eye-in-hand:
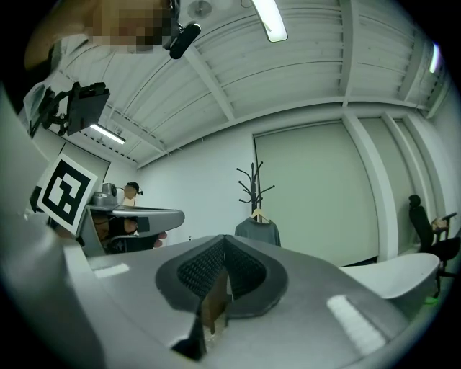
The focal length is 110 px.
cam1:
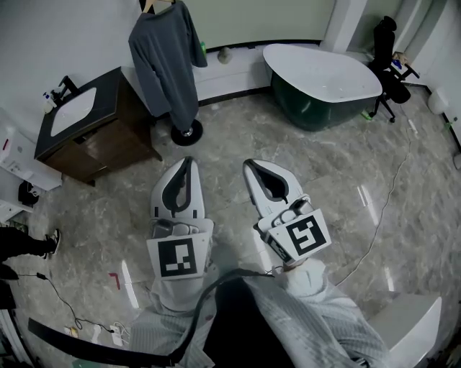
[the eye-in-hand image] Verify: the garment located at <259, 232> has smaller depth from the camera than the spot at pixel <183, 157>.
yep

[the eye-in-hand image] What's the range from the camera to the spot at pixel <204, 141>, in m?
approx. 2.11 metres

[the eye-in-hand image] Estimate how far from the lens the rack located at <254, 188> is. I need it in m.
approx. 1.05 metres

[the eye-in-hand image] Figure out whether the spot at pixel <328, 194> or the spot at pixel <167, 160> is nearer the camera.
the spot at pixel <328, 194>

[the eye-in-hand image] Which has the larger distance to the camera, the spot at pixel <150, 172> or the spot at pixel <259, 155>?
the spot at pixel <150, 172>

